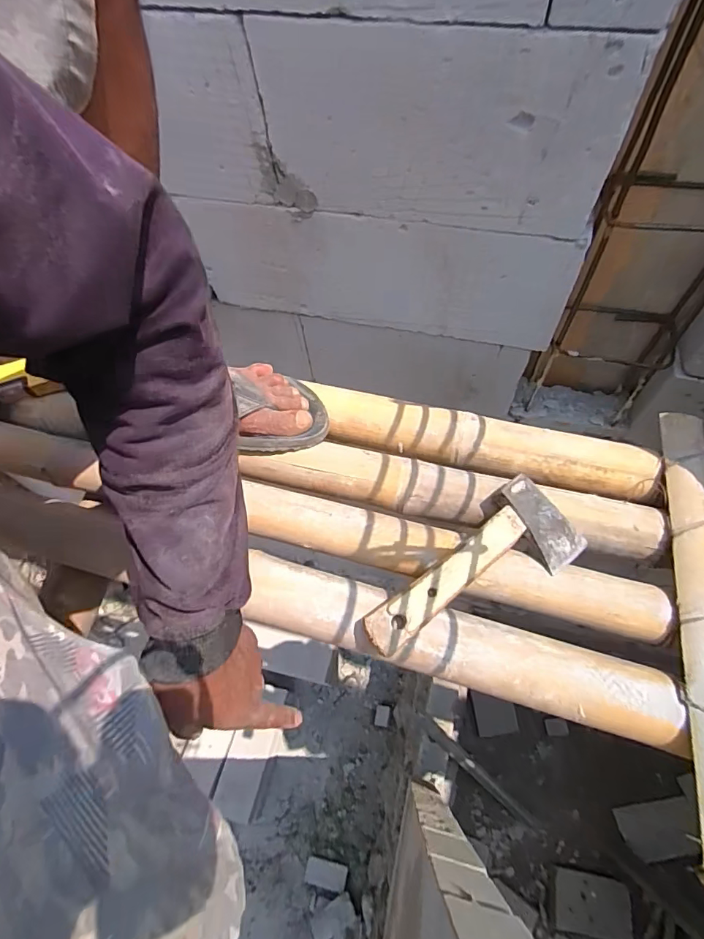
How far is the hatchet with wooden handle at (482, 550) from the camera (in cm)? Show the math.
Opposite edges: (379, 655), (556, 507)
Actual size ~ 22.2 cm
Apparent size = sqrt((556 - 379)**2 + (655 - 507)**2) = 231 px
Focal length ~ 470 px
Depth = focal length * actual size / apparent size = 470 * 22.2 / 231 = 45.2 cm
